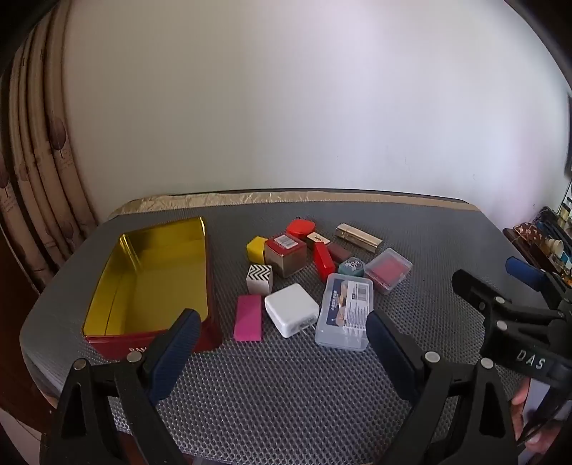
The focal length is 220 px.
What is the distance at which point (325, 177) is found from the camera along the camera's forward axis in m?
0.54

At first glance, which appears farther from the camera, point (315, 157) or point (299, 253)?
point (315, 157)

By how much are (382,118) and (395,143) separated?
3.02 inches

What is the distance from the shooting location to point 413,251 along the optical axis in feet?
1.08

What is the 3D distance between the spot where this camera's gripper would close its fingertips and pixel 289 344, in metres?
0.12

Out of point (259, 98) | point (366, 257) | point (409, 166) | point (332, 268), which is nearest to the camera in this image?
point (332, 268)

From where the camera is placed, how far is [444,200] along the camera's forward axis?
486 millimetres

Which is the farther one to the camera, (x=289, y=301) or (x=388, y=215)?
(x=388, y=215)

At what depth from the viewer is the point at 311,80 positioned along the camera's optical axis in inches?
14.83

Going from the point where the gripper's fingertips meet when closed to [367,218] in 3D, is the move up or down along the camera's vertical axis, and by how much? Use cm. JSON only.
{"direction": "up", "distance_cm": 8.9}

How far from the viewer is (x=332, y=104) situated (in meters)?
0.41

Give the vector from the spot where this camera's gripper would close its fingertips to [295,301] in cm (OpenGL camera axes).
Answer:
(1.5, -2.4, -9.1)

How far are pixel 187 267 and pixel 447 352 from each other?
385 mm

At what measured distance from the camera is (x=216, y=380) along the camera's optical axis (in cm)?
19.0

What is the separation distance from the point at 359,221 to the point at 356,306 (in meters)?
0.23

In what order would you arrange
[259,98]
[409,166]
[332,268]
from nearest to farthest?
[332,268]
[259,98]
[409,166]

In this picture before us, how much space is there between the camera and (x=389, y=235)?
0.37 meters

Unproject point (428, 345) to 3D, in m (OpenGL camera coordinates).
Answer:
(0.176, -0.119, -0.198)

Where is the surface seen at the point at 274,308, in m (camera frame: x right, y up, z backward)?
(-0.008, -0.064, -0.213)

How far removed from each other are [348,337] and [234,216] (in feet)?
1.07

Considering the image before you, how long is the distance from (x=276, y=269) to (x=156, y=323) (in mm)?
180

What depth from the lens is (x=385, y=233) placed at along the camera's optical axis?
37.2 cm

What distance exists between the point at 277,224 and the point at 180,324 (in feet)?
1.09

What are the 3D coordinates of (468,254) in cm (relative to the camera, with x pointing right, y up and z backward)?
(36.1, -1.9, -30.9)

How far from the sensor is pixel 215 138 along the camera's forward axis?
48.2cm

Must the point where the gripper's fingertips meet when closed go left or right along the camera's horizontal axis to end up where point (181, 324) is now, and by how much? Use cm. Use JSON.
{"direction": "left", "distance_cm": 4.4}

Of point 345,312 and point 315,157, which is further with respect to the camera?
point 315,157
